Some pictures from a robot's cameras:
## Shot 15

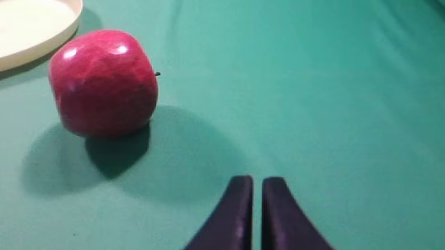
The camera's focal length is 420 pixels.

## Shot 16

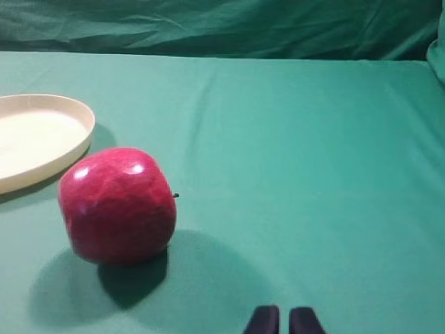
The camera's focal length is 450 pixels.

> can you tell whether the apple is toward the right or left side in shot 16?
left
